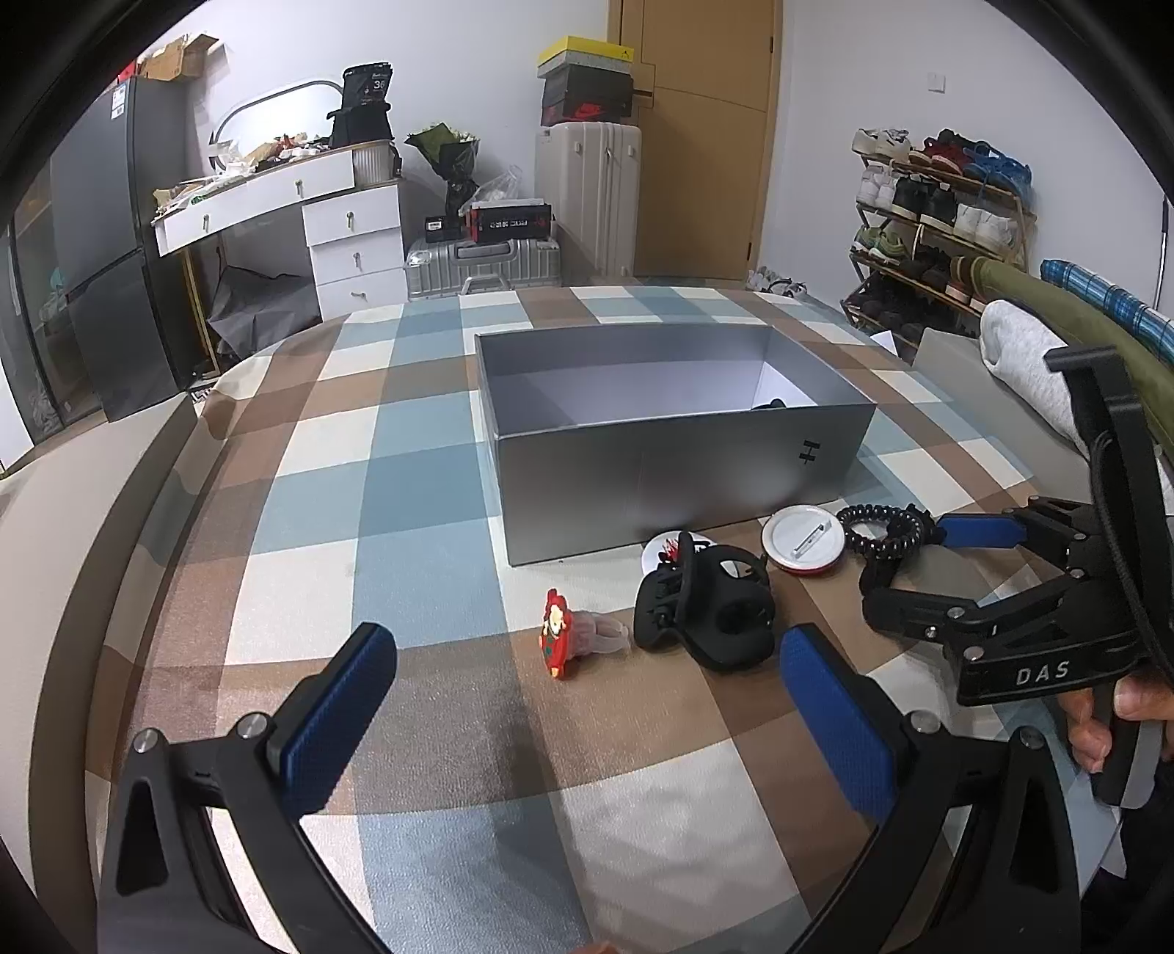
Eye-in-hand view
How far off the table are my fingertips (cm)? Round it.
approximately 3 centimetres
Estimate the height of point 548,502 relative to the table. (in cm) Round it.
approximately 3 centimetres
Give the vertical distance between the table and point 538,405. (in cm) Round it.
approximately 2 centimetres
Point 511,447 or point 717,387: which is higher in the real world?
point 511,447
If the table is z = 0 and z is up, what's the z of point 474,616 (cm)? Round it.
approximately 0 centimetres
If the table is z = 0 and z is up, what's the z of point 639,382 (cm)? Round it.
approximately 3 centimetres
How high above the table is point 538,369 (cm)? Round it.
approximately 4 centimetres
